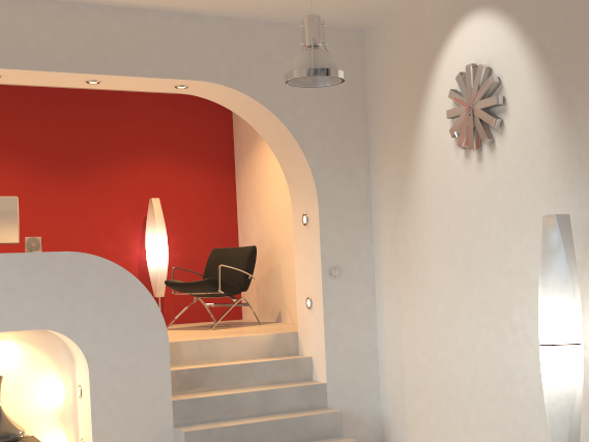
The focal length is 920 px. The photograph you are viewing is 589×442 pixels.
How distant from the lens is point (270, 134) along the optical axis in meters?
7.69

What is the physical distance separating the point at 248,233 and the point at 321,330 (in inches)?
112

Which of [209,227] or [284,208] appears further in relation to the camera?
[209,227]

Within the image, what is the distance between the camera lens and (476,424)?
21.0ft

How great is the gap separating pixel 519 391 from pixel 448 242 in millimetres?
1266

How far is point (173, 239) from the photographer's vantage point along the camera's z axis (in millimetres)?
10077

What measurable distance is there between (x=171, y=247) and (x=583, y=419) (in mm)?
5644

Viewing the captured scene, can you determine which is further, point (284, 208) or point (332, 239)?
point (284, 208)

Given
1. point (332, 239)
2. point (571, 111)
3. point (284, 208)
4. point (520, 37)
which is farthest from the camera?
point (284, 208)

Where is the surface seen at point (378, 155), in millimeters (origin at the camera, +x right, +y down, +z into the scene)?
(692, -535, 7587)

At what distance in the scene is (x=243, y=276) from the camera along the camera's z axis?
9.13m

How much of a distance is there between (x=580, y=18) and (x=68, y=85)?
3788 mm

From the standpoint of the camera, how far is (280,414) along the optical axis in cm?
717

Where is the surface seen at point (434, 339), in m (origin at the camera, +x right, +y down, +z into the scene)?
(1.06, 0.89, 6.87)

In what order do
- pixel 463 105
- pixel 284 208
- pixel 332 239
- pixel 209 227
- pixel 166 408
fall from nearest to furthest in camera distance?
pixel 463 105 → pixel 166 408 → pixel 332 239 → pixel 284 208 → pixel 209 227

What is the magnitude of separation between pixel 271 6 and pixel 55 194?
3.67 metres

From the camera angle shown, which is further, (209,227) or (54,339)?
(209,227)

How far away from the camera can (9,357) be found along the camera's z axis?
6821 millimetres

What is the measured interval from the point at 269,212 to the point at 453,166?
130 inches

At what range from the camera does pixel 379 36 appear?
24.8 feet

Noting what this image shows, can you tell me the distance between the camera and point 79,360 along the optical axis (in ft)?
22.4

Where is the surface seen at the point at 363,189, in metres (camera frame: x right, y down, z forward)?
(0.58, -0.26, 7.67)

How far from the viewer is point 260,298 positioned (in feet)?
32.4
